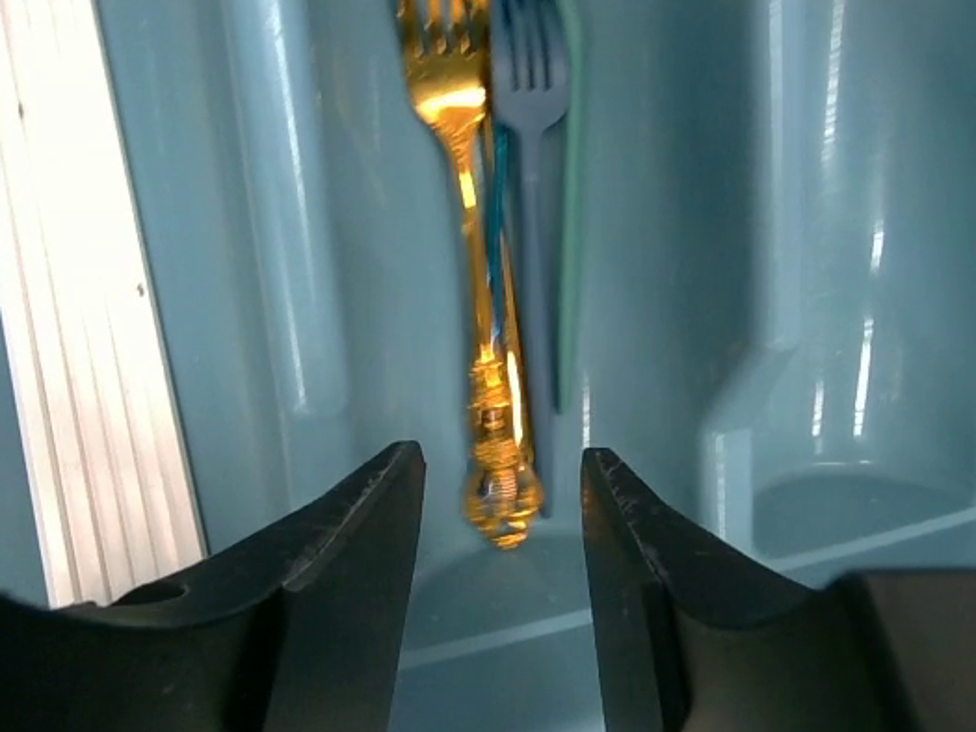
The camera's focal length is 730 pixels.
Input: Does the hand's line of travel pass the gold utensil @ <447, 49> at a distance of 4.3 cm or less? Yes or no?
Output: Yes
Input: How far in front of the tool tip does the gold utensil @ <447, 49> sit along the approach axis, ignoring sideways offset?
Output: 12 cm
